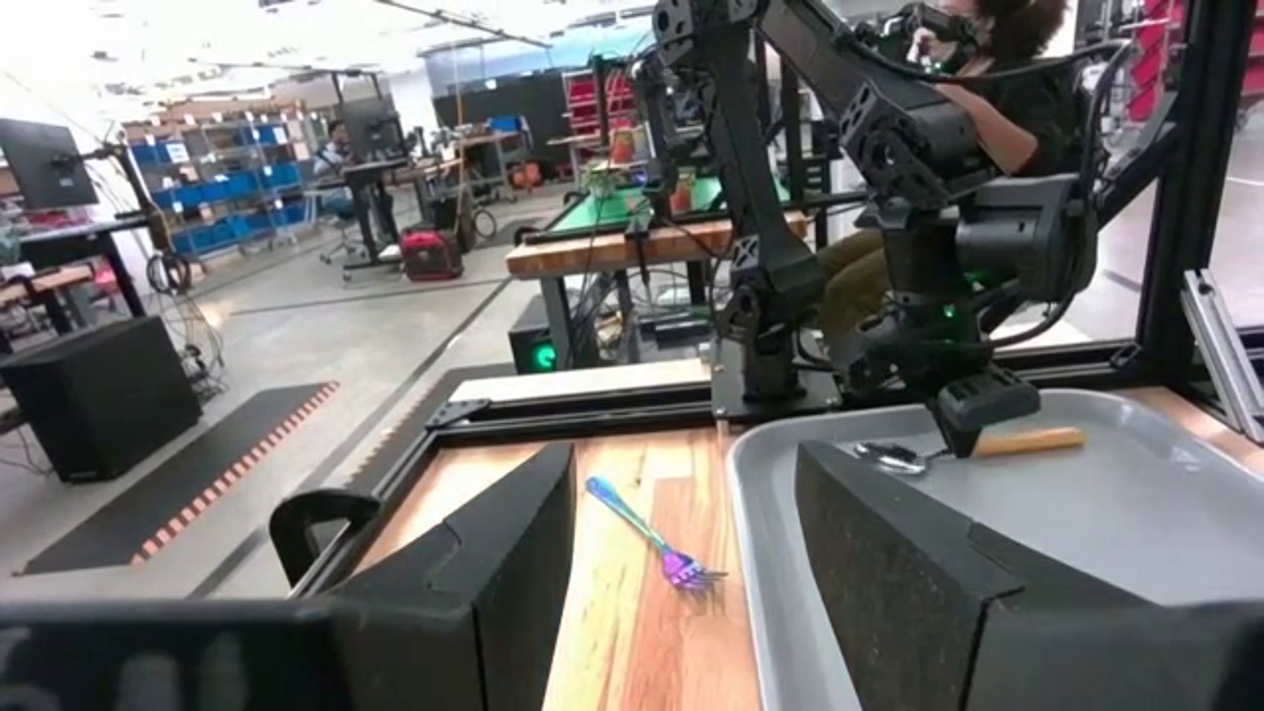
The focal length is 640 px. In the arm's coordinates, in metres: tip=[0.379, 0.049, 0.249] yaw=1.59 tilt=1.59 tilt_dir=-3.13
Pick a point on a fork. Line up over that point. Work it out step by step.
Fork: at (686, 573)
Where the gripper would land: below the picture
Offset right in the picture ~ -0.015 m
Offset up in the picture ~ 0.294 m
Picture right, in the arm's axes = (cos(yaw), sin(yaw)) = (cos(1.59), sin(1.59)) = (-0.019, 1.000)
Picture up, in the arm's axes = (-sin(yaw), cos(yaw)) = (-1.000, -0.019)
Move = offset right * picture right + offset up * picture up = -0.015 * (-0.019, 1.000) + 0.294 * (-1.000, -0.019) = (-0.294, -0.021) m
Target = tip + move = (0.379, 0.049) + (-0.294, -0.021) = (0.085, 0.028) m
Distance to move = sqrt((-0.294)**2 + (-0.021)**2) = 0.295 m
Lined up before the move (within 0.02 m)? 0.295 >= 0.02, so no
